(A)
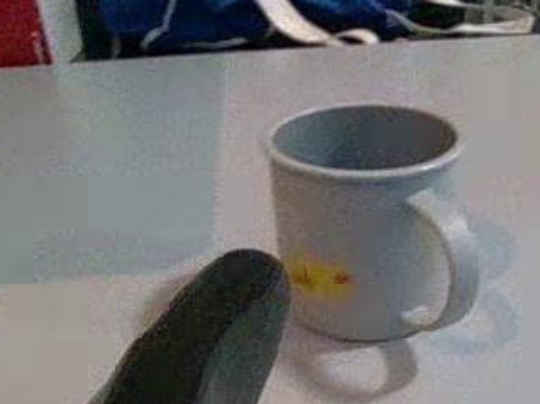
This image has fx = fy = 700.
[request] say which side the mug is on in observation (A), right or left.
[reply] right
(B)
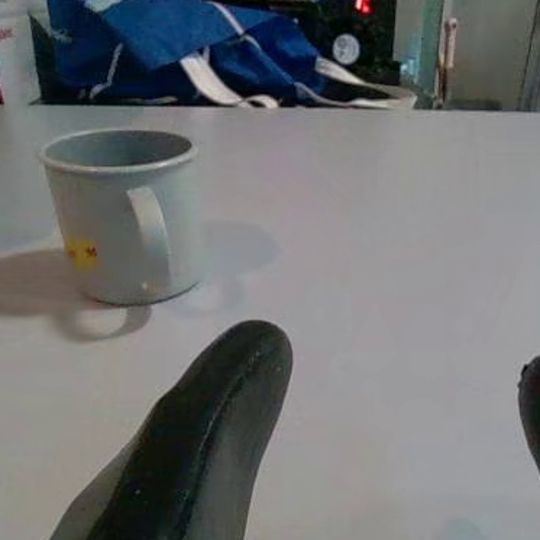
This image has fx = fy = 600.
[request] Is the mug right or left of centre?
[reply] left
